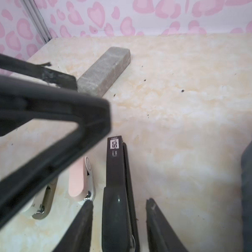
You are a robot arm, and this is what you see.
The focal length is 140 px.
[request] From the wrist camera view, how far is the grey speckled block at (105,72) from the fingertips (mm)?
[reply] Close to 292 mm.
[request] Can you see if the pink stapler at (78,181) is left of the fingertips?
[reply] Yep.
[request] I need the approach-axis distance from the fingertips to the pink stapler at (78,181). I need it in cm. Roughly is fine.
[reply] It's 8 cm.
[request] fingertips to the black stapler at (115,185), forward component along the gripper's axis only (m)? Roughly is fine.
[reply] It's 0.06 m.
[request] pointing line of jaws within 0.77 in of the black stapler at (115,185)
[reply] Nope.
